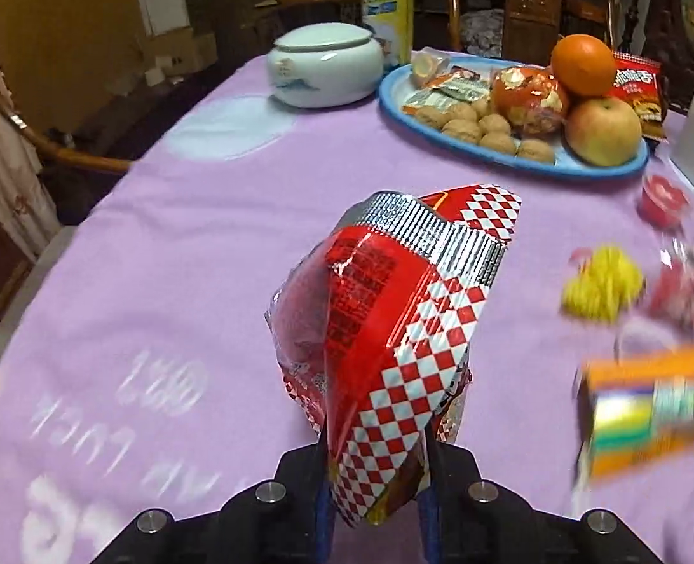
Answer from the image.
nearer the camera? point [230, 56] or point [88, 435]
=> Point [88, 435].
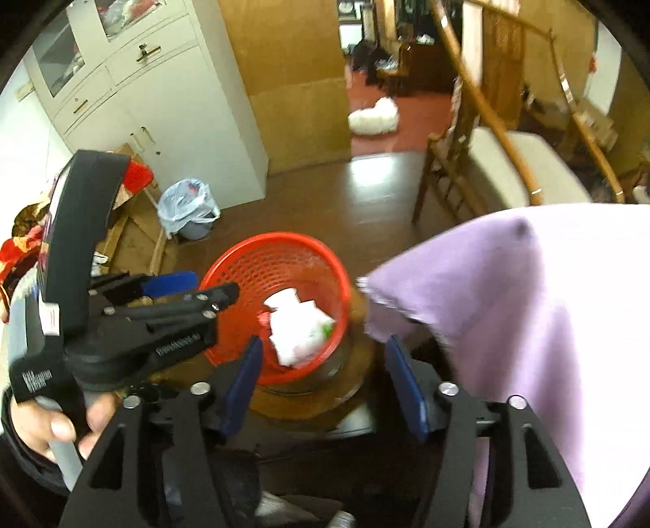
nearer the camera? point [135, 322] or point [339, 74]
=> Point [135, 322].
